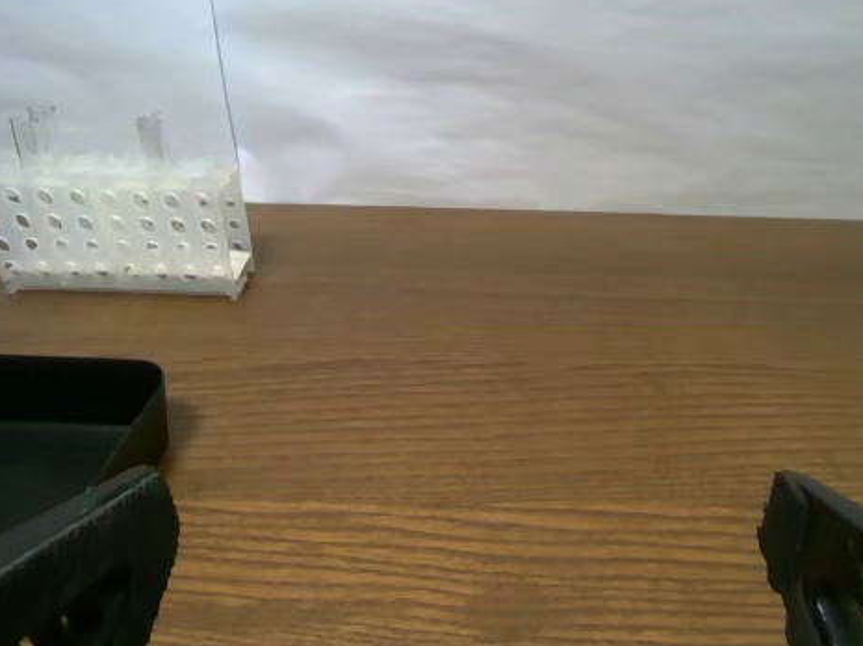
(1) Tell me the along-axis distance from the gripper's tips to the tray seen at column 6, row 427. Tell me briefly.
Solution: 19.2cm.
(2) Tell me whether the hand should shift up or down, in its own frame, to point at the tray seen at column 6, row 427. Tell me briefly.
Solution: Move the gripper down.
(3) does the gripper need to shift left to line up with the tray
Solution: yes
